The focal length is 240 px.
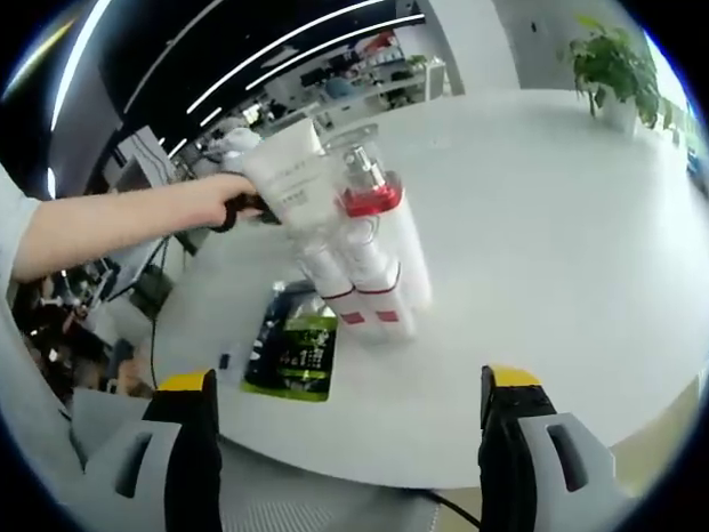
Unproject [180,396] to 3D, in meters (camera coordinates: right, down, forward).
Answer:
(-0.069, 0.053, 0.068)

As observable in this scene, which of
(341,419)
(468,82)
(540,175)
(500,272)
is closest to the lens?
(341,419)

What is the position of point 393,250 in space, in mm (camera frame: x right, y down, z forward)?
(25, -10, 157)

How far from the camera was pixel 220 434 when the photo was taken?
0.651 ft

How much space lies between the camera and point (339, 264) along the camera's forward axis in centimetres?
15.4

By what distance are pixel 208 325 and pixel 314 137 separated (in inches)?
14.28

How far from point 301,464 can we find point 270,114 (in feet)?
15.957

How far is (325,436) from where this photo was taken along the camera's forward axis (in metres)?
0.169

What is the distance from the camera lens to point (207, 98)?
3.047 meters

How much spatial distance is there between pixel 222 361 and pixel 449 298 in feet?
0.977

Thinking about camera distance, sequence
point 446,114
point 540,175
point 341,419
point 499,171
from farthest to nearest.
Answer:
point 446,114 → point 499,171 → point 540,175 → point 341,419

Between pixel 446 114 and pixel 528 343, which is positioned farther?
pixel 446 114

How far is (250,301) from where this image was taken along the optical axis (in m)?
0.346

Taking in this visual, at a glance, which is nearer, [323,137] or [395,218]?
[395,218]

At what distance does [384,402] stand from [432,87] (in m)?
1.916

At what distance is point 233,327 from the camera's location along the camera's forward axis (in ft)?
1.058

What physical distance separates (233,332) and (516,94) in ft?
3.925

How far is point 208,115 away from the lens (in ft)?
10.875

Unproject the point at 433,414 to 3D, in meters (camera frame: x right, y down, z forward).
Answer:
(0.061, 0.114, 0.152)

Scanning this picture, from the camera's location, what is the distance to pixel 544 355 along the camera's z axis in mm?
140

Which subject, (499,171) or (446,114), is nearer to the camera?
(499,171)

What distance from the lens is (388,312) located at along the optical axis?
171 millimetres

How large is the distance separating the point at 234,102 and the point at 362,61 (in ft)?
8.015
